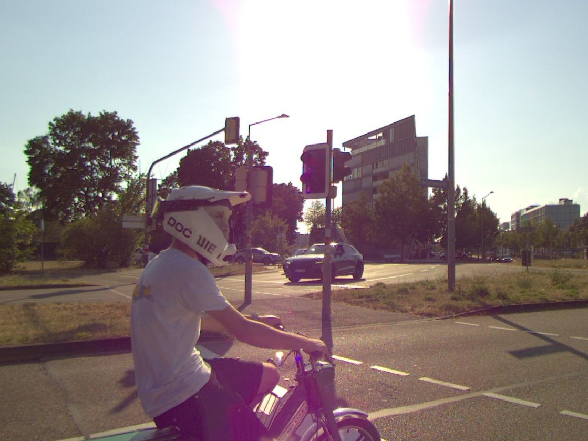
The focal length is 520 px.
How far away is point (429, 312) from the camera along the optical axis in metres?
10.3

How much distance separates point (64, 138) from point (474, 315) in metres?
70.3

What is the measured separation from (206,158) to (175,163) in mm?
5463

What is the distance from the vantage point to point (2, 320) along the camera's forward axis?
831 centimetres

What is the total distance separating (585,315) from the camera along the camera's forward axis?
32.9 feet

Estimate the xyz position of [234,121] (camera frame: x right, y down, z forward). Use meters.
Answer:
(-2.23, -3.53, 19.40)

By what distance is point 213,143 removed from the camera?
71330 millimetres

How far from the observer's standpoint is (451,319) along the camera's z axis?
30.9ft

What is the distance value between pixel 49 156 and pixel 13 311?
67.1 metres

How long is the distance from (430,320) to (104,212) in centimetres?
2667

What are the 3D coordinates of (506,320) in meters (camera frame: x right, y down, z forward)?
(3.87, 1.75, 9.31)

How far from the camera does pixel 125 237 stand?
32.5 metres

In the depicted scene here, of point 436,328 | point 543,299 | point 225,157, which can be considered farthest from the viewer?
point 225,157

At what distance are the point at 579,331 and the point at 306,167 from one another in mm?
5387

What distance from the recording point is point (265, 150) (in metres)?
69.2

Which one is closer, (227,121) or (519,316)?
(519,316)

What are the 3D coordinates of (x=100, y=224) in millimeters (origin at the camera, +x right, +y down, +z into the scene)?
(-11798, 221, 31635)

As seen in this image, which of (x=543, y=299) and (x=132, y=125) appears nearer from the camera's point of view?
(x=543, y=299)

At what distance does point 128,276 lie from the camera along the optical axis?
2.15m

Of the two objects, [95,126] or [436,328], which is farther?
[95,126]

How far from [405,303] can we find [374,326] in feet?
9.34

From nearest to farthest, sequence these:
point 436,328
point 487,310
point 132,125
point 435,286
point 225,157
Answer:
point 436,328
point 487,310
point 435,286
point 225,157
point 132,125

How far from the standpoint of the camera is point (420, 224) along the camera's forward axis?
69992 mm
